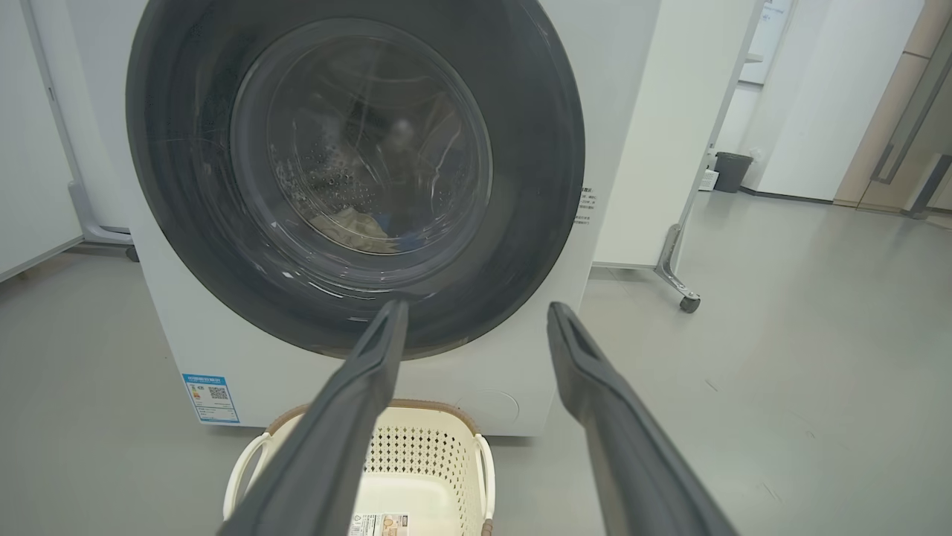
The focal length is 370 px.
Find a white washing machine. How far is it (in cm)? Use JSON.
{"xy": [365, 144], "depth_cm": 46.2}
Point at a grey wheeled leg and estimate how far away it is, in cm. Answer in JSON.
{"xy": [692, 298], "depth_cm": 114.5}
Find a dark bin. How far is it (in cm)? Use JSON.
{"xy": [732, 164], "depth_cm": 324.6}
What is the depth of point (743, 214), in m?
2.436
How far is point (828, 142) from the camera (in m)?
3.138
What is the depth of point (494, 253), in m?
0.451
